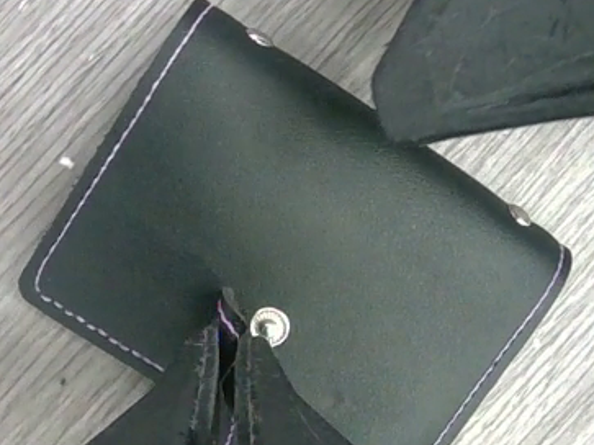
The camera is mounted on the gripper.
Find the depth of point x=531, y=365. I need it in millimeters. Answer in JSON.

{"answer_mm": 185}

What's the distance from my viewpoint to point x=164, y=278, in millimeters? Answer in JSON.

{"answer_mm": 157}

What's the range from the camera to point x=416, y=152, in millimeters? Answer in JSON.

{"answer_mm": 165}

How much distance separates the camera from point x=496, y=228, in millimeters? Answer in JSON.

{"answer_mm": 168}

Distance between point x=416, y=152 and point x=164, y=278 please
I need it in millimeters. Answer in JSON.

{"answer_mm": 64}

Judge whether point x=27, y=143 lies more than 200 mm away from the camera. Answer in JSON.

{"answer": false}

